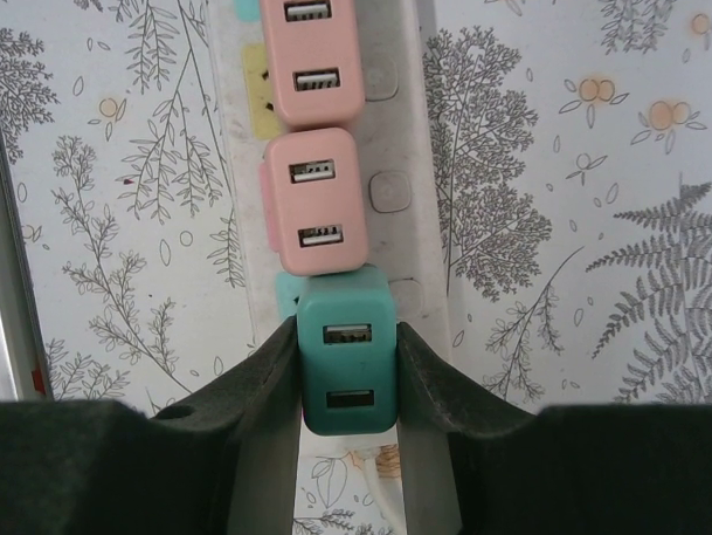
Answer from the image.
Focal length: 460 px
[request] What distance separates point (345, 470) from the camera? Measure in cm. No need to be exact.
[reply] 22 centimeters.
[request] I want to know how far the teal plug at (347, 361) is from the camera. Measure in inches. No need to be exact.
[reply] About 5 inches.
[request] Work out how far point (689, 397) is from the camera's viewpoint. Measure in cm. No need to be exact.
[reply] Approximately 23 centimeters.
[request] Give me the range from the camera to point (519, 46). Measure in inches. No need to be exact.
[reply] Maybe 8 inches.
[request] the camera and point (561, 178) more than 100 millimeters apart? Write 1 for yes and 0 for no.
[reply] 1
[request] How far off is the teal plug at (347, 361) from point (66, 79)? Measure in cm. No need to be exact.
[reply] I get 17 centimeters.
